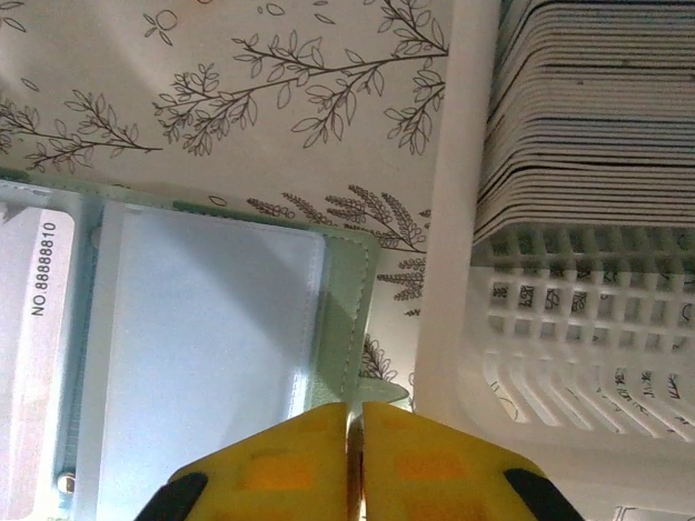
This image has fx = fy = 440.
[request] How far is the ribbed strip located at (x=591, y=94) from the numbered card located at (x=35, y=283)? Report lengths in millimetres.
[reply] 139
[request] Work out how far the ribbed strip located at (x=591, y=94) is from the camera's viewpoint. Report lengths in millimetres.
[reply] 63
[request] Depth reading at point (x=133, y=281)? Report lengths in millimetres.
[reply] 119
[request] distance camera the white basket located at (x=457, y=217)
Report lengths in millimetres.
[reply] 81
